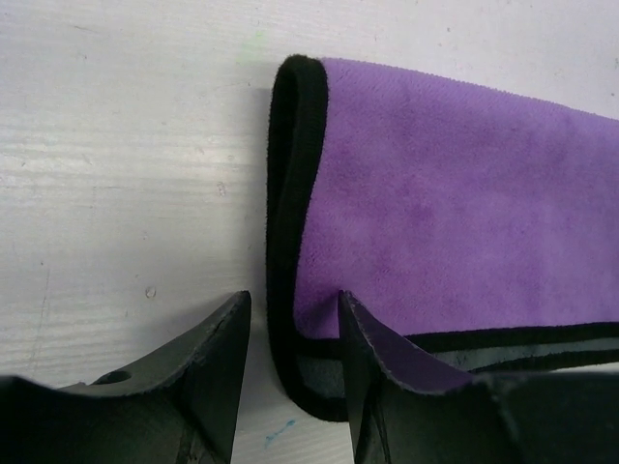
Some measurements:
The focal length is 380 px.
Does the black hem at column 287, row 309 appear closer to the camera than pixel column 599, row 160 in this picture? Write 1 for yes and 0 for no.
1
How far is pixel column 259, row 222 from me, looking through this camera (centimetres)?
Somewhere near 15.1 centimetres.
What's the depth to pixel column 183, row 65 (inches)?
The camera is 5.5 inches from pixel column 183, row 65.
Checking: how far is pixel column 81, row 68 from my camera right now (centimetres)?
I'd say 12.7 centimetres.
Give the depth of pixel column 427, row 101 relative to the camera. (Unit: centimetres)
The camera is 15.9 centimetres from pixel column 427, row 101.
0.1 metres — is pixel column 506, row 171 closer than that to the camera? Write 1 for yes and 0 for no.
0
